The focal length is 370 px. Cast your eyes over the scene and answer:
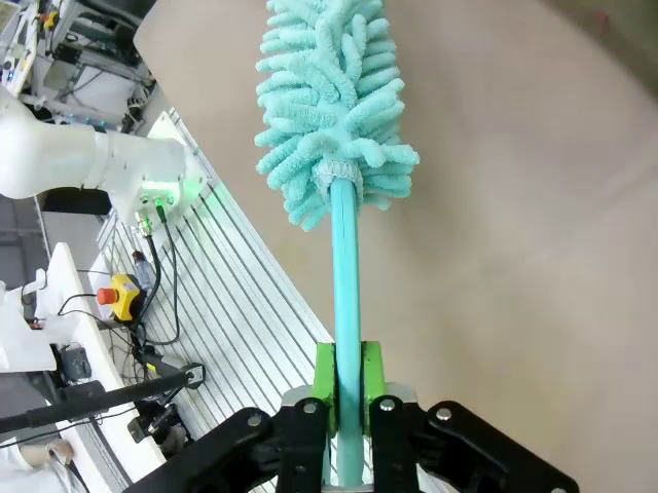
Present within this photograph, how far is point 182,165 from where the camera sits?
0.666 meters

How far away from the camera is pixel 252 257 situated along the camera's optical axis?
2.005 ft

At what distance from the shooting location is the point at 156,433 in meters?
0.662

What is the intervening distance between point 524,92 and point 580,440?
334 millimetres

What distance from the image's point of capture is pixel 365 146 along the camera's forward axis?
0.135 m

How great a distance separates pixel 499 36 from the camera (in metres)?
0.295

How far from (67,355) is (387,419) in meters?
0.937

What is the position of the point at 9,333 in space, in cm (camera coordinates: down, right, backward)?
(17.0, -69.1, -58.1)

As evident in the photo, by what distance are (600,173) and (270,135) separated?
0.947 feet

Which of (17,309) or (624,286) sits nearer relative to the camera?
(624,286)

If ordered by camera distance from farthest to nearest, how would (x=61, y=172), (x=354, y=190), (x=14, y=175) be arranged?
(x=61, y=172), (x=14, y=175), (x=354, y=190)

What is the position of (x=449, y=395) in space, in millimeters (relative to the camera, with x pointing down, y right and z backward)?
(136, 118, -327)

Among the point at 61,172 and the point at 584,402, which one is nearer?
the point at 584,402

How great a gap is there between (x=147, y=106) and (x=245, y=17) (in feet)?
5.918

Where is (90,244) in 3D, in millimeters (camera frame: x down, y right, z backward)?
(-71, -1628, -2201)

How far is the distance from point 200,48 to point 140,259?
1.539ft

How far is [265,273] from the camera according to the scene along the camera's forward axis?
0.600 meters

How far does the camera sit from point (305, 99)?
14.2 centimetres

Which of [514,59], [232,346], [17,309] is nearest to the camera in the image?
[514,59]

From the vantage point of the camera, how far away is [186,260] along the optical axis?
686 millimetres

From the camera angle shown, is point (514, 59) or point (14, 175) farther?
point (14, 175)

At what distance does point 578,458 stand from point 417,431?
312 mm

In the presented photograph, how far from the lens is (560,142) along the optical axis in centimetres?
27.6
